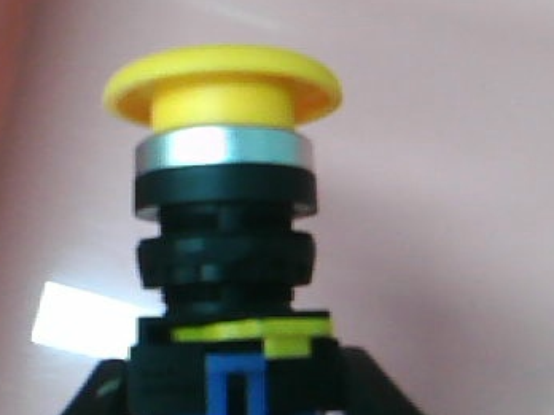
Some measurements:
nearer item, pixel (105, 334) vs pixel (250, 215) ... pixel (250, 215)
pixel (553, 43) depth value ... 0.24 m
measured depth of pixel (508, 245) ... 0.24 m
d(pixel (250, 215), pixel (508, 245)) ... 0.15 m
